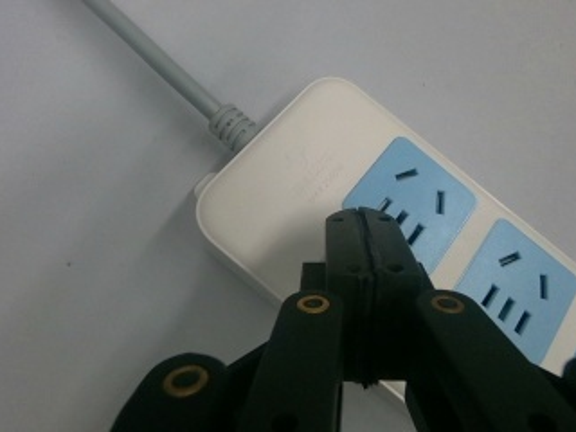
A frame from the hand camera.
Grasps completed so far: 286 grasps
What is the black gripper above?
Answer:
The black gripper is above a white power strip with blue socket panels.
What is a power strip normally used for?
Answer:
It is used to plug several electrical devices into one power outlet.
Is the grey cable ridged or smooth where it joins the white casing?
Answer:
Ridged
Given 20 centimetres, is point 341,139 nearer the camera than that? Yes or no?
Answer:
yes
Which of point 188,175 and the blue socket at 409,198 is the camera farther from?
Answer:
point 188,175
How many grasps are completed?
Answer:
286 grasps
Please report the distance between the lens and point 326,301. Give it in cm. Roughly is fine. Don't use digits.
Answer:
seven centimetres
